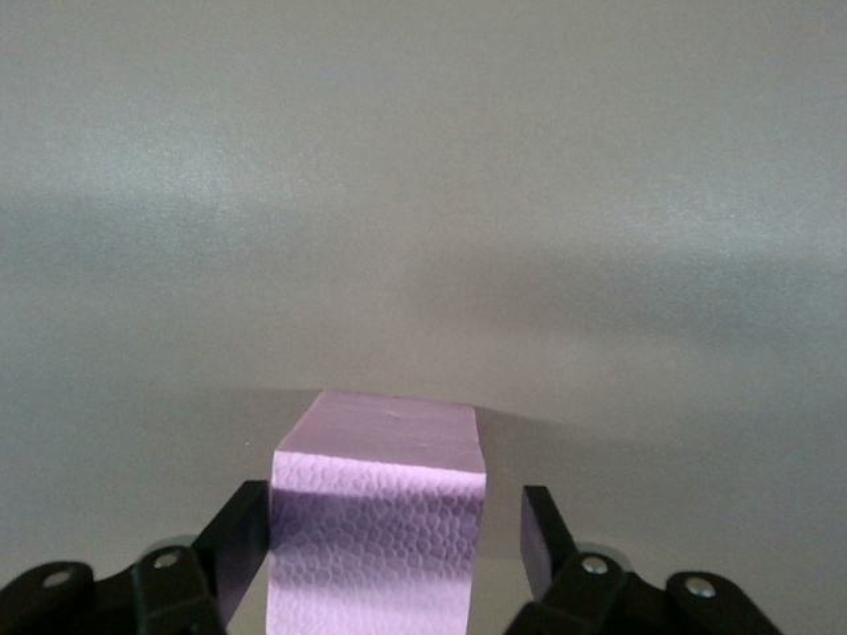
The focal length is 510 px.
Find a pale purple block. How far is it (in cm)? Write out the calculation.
Location: (377, 482)
Endpoints: (272, 512), (479, 518)
Span in the image = sqrt((479 - 272)^2 + (518 - 512)^2) = 207 px
Actual span: about 5.8 cm
Depth = focal length * actual span / span in the image = 510 * 5.8 / 207 = 14.3 cm
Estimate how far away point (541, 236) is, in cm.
18.9
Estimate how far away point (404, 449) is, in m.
0.152
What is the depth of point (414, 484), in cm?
14.0
